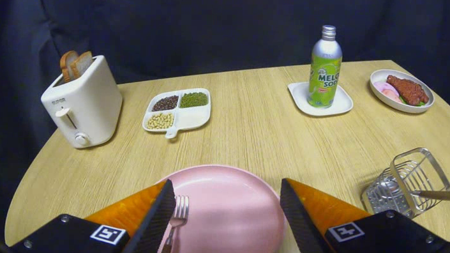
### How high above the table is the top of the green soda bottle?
19.3 cm

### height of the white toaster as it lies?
16.8 cm

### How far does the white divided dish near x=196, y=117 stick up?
2.0 cm

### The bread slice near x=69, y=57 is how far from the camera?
36.8 cm

